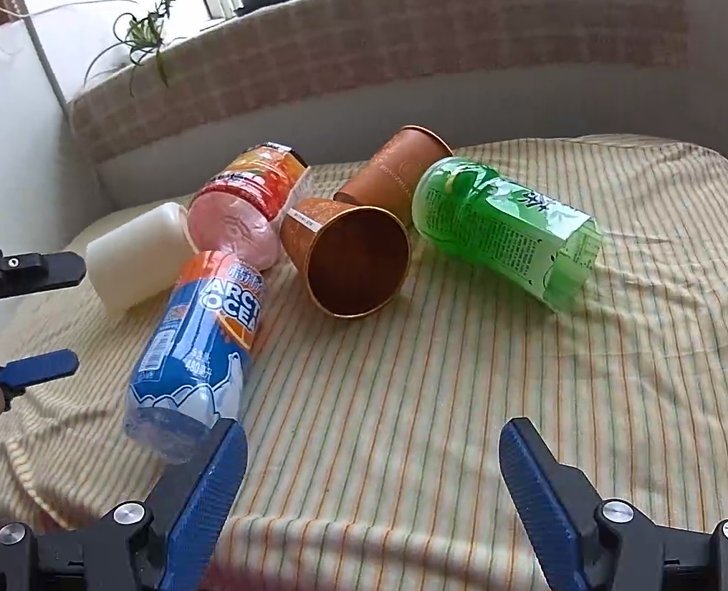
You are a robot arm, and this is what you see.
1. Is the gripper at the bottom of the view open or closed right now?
It's open.
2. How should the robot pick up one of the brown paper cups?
Grip it gently around its sides so the thin wall doesn't get crushed.
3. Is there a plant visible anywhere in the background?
Yes, at the upper left.
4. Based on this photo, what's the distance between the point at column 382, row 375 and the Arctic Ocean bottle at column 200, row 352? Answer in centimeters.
10.3
